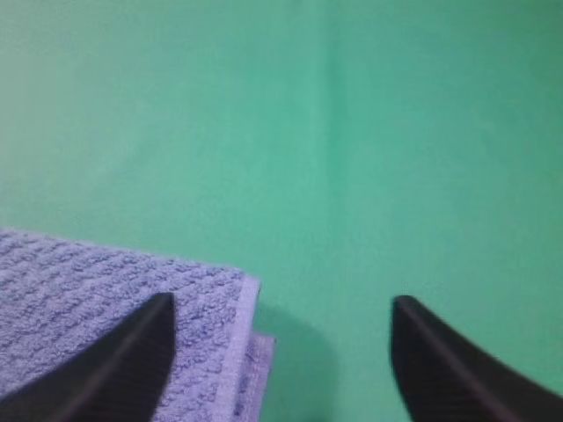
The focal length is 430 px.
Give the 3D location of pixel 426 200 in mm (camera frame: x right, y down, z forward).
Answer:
(77, 0, 229)

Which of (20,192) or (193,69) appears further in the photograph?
(193,69)

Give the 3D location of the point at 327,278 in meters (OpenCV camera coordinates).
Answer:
(0.023, 0.037, 0.210)

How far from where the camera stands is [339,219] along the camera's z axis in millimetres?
224

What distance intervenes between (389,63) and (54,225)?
0.694ft

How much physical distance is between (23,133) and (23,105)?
0.067ft

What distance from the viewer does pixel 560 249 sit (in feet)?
0.71

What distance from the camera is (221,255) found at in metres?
0.21

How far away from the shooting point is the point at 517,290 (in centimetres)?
20.9

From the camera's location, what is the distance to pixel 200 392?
0.520 ft

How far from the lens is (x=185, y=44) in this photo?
277 mm

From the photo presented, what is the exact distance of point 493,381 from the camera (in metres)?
0.08

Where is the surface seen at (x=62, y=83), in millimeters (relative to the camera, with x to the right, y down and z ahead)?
(-130, -70, 262)

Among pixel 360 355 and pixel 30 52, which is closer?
pixel 360 355

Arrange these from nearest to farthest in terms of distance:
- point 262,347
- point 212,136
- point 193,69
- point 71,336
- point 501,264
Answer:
point 71,336 < point 262,347 < point 501,264 < point 212,136 < point 193,69

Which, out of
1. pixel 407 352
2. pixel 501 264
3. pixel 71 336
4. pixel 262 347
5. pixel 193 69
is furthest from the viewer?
pixel 193 69

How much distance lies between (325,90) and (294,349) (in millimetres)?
149

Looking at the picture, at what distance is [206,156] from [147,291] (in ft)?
0.29

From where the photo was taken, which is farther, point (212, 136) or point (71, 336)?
point (212, 136)

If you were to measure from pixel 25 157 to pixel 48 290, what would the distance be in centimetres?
9.6

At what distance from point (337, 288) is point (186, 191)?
93 mm

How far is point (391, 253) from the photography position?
216 mm

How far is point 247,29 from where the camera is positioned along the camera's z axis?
0.28m
